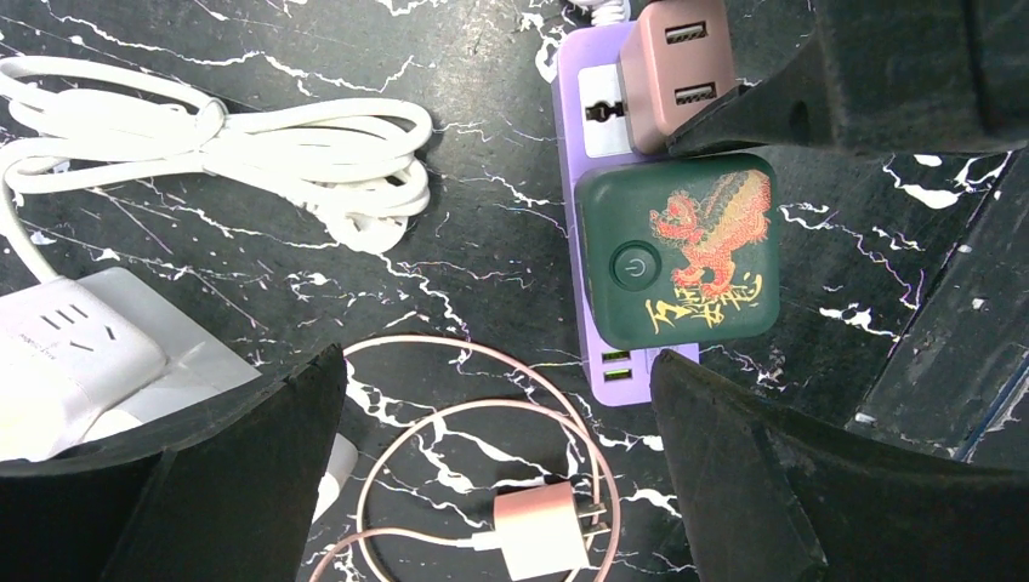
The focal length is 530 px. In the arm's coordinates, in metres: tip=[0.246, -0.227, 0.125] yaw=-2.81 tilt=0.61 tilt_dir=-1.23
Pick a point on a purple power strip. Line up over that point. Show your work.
Purple power strip: at (587, 53)
Going straight down, the gripper lands at: (501, 273)
Error right in the image ≈ 0.033 m
Error up in the image ≈ 0.093 m
Image right, in the arm's axes = (cos(yaw), sin(yaw)) = (cos(-2.81), sin(-2.81)) = (-0.946, -0.326)
Image up, in the arm's axes = (-sin(yaw), cos(yaw)) = (0.326, -0.946)
Move = error right × image right + error up × image up = 0.033 × (-0.946, -0.326) + 0.093 × (0.326, -0.946) = (-0.001, -0.099) m
Goal = tip + move = (0.246, -0.227) + (-0.001, -0.099) = (0.245, -0.326) m
Distance to move = √((-0.001)² + (-0.099)²) = 0.099 m
Already lined up (within 0.02 m)? 0.099 ≥ 0.02, so no
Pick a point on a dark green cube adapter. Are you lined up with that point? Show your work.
Dark green cube adapter: at (676, 224)
Going straight down, the gripper lands at: (501, 273)
Error right in the image ≈ 0.053 m
Error up in the image ≈ 0.036 m
Image right, in the arm's axes = (cos(yaw), sin(yaw)) = (cos(-2.81), sin(-2.81)) = (-0.946, -0.326)
Image up, in the arm's axes = (-sin(yaw), cos(yaw)) = (0.326, -0.946)
Move = error right × image right + error up × image up = 0.053 × (-0.946, -0.326) + 0.036 × (0.326, -0.946) = (-0.038, -0.051) m
Goal = tip + move = (0.246, -0.227) + (-0.038, -0.051) = (0.208, -0.278) m
Distance to move = √((-0.038)² + (-0.051)²) = 0.064 m
Lined up (within 0.02 m)? 0.064 ≥ 0.02, so no
